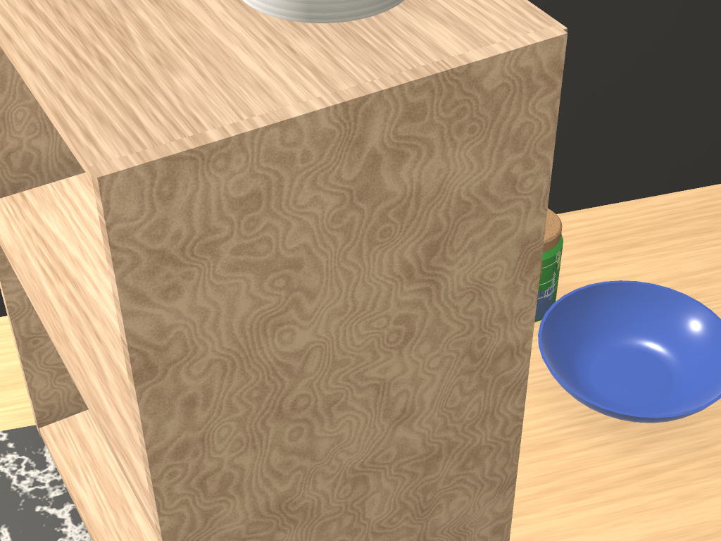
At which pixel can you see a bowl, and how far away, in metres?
(634,350), 1.171 metres

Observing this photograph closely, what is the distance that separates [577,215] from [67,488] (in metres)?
0.624

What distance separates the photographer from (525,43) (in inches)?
24.04

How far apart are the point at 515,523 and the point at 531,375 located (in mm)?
177

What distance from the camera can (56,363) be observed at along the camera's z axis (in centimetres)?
105.8

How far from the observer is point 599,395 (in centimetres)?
112.5

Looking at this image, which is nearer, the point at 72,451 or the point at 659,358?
the point at 72,451

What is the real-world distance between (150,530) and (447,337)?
0.407 m

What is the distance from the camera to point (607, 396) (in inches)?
44.29

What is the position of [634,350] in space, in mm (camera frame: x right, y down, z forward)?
(264, 77, 1171)

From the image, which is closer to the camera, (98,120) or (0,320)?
(98,120)

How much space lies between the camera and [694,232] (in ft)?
4.319

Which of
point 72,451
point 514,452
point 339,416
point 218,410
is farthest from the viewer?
point 72,451

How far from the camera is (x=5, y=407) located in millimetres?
1125

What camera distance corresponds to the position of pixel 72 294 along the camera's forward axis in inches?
33.41

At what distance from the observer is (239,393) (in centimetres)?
64.9

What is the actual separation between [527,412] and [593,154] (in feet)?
1.797

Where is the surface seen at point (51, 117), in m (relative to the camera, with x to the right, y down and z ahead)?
(-0.145, -0.072, 0.573)
